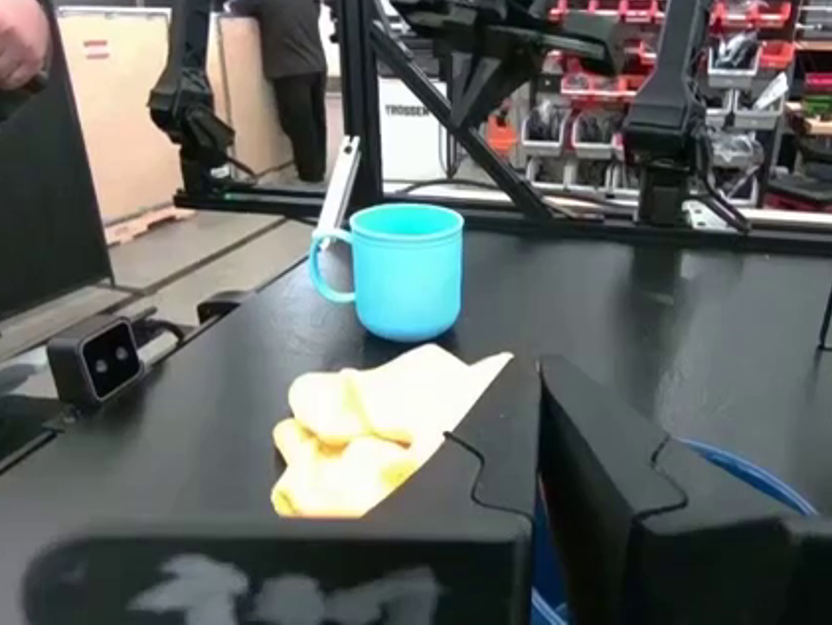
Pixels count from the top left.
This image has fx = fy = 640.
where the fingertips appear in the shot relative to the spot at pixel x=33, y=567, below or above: Above
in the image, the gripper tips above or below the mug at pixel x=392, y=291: Below
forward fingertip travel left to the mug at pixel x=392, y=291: 0.35 m
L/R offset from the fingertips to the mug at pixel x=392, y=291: Left: 0.07 m
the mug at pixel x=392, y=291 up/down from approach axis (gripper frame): Down: 0.13 m
